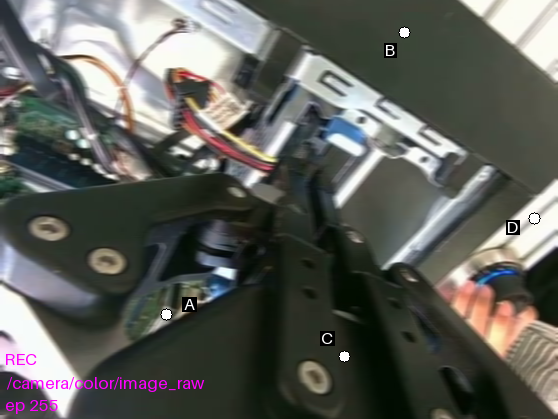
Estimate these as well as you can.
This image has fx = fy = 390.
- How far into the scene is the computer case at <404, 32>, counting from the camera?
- 12.6 centimetres
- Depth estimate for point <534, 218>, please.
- 41.3 centimetres
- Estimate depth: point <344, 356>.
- 8.0 centimetres
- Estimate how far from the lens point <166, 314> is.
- 32.5 centimetres
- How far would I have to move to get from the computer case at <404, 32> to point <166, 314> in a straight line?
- 28.1 centimetres
